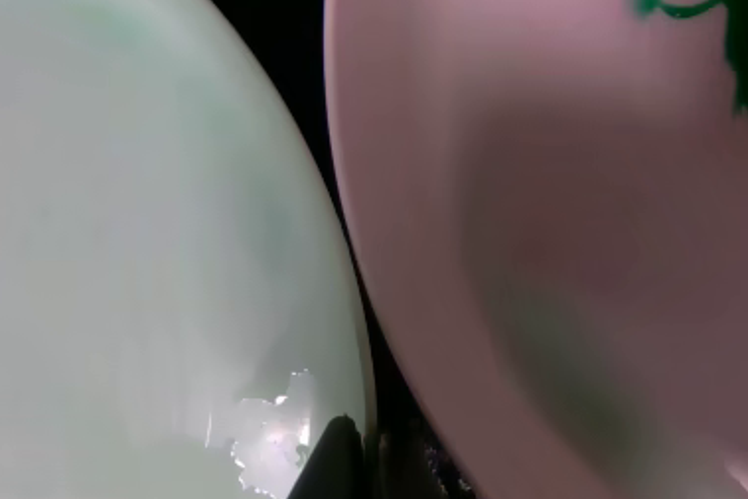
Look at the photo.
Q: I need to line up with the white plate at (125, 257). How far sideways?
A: Just about 3.9 cm to the left.
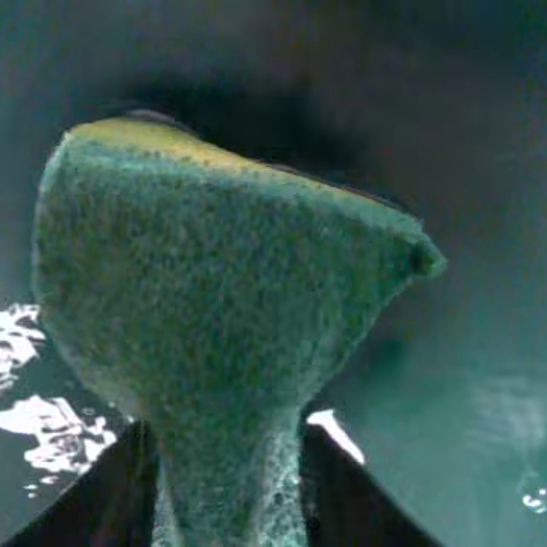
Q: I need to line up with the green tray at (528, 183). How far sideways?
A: Just about 6.1 cm to the right.
